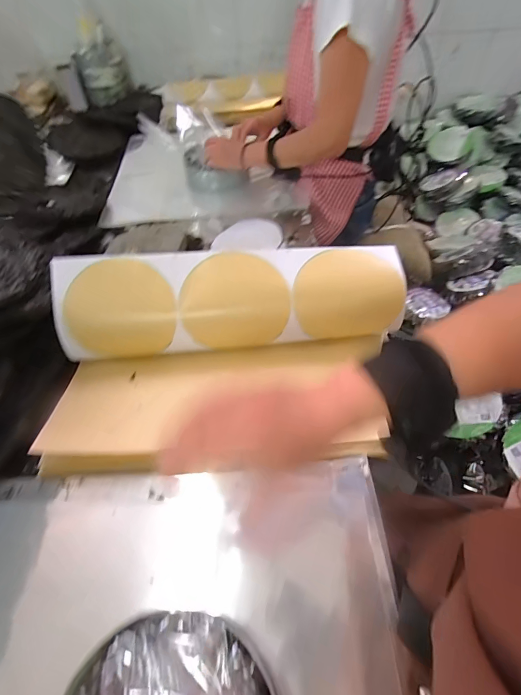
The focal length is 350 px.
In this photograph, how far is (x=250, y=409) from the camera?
28.2 cm

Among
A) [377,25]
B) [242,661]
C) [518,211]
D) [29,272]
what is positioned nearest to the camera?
[242,661]

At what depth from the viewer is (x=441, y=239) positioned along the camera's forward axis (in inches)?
48.88

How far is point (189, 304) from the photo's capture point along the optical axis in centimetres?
50.1

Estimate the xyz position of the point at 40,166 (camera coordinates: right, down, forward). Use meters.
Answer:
(-0.410, -0.336, 0.646)

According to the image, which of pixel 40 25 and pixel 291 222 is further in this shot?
pixel 40 25

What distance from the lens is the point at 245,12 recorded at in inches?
50.16

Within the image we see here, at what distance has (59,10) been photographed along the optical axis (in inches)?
53.37

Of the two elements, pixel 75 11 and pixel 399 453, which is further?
pixel 75 11

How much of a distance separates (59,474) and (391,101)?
0.99 metres

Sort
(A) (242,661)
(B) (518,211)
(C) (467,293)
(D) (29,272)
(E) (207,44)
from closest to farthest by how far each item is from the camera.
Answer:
1. (A) (242,661)
2. (D) (29,272)
3. (C) (467,293)
4. (B) (518,211)
5. (E) (207,44)

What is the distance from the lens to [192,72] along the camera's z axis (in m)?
1.56

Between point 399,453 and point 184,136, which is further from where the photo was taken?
point 184,136

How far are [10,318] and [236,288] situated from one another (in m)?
0.30

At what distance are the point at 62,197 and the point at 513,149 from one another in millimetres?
1721

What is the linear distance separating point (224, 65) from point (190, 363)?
1608 millimetres

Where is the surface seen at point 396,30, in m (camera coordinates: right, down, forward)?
(0.255, -0.597, 0.655)

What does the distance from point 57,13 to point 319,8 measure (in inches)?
53.56

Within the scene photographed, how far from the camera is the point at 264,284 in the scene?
513mm

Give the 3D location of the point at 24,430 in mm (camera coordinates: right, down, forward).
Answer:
(-329, 116, 485)

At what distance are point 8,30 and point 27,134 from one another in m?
1.28

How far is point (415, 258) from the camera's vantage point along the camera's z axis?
102.8 cm

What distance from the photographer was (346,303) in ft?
1.69
